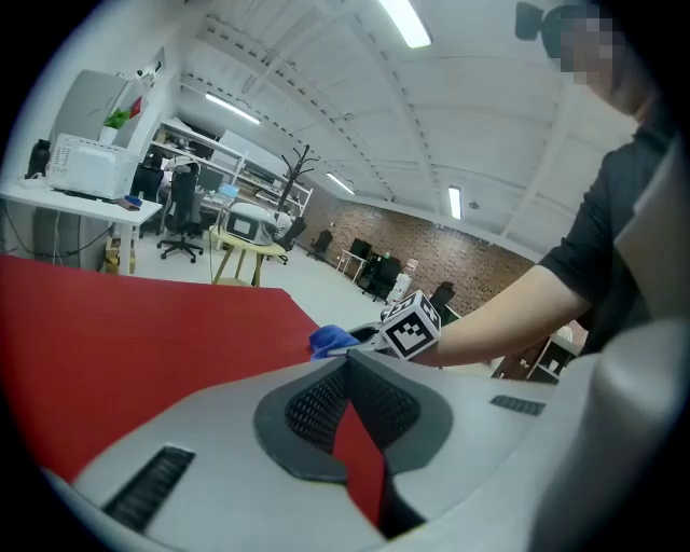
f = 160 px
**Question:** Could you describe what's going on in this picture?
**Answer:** A wide-angle view from a gripper shows a red tabletop and a person in a dark short-sleeved top reaching forward, in a workspace with desks, office chairs and a brick wall.

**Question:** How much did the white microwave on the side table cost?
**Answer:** Can't tell from the photo.

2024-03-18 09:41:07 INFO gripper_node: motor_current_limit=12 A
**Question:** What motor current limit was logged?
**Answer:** The logged motor current limit was 12 A.

**Question:** The point at (327, 341) further away than the spot at (347, 243)?
**Answer:** no

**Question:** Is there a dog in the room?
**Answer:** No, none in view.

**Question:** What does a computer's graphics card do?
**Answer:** It processes and renders the images that are shown on the screen.

